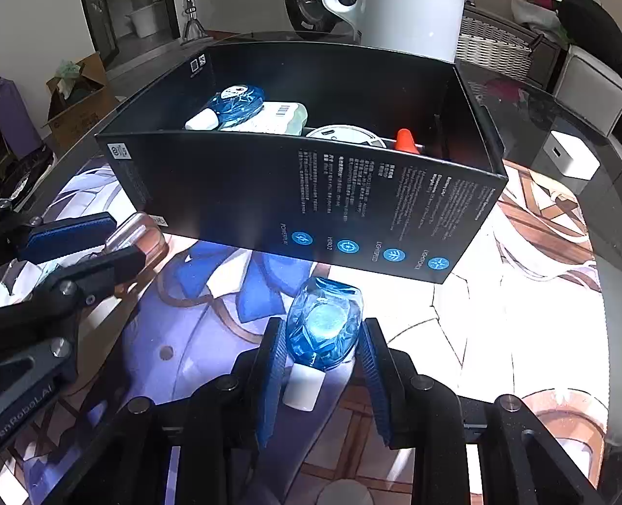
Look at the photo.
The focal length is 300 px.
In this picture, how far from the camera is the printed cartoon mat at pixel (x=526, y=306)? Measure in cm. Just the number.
13.2

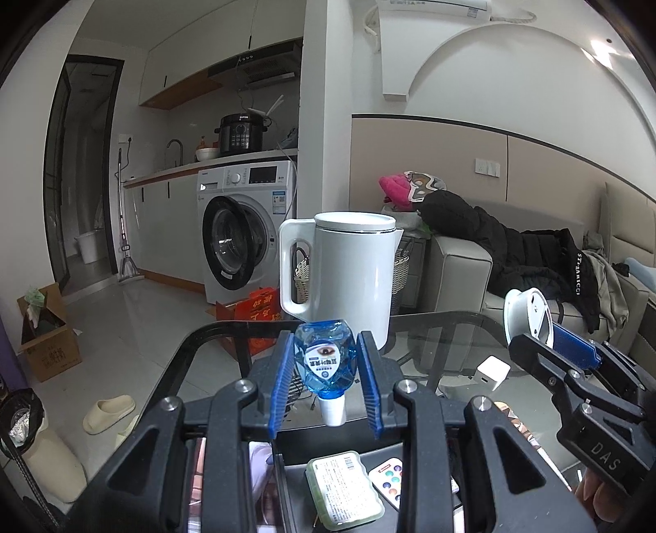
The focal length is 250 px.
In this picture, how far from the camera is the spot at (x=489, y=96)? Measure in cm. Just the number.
108.1

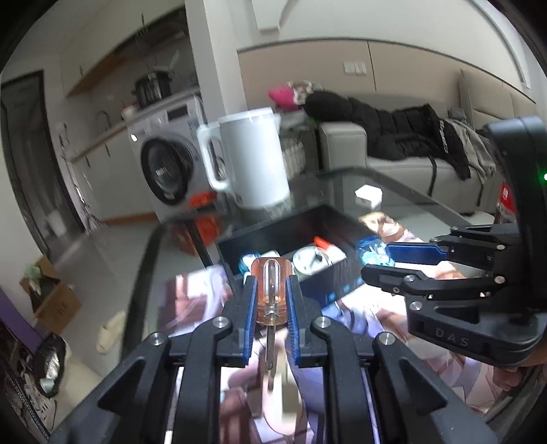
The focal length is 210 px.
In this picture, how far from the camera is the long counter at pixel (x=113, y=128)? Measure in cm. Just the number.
118.0

